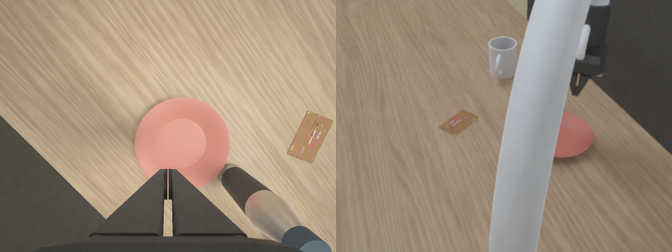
Could you estimate how far point (242, 147) is from the camera? Round it. 23 cm
Could you estimate how far the plate near (183, 140) is from the camera? Round it. 22 cm
Could you estimate how far the card near (309, 137) is from the camera? Round it. 23 cm
Could you estimate how far the bottle near (268, 211) is from the camera? Round it. 13 cm
Could you estimate how far point (72, 193) is from the camera? Round it. 52 cm
Could you estimate how far point (267, 205) is from the camera? Round it. 14 cm
Give me the direct distance from the card near (309, 137) to the bottle near (268, 211). Round it. 20 cm
depth of point (310, 134)
Round it. 23 cm
